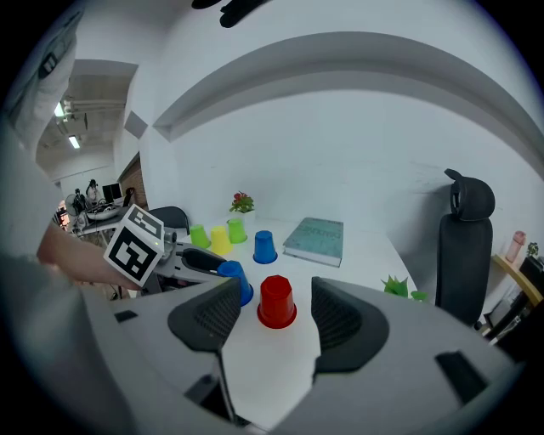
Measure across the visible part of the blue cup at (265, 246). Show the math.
Real span ≈ 9.2 cm
Edges: (265, 230), (265, 263)
Apparent span = 263 − 230 = 33 px
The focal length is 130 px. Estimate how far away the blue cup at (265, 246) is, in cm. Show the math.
Distance from the camera = focal length × real span ÷ apparent span = 130 × 9.2 ÷ 33 = 36.2 cm
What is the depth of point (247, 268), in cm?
33.1
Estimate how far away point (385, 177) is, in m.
0.390
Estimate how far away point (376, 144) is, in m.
0.367
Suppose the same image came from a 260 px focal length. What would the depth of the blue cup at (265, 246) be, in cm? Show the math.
Distance from the camera = focal length × real span ÷ apparent span = 260 × 9.2 ÷ 33 = 72.5 cm
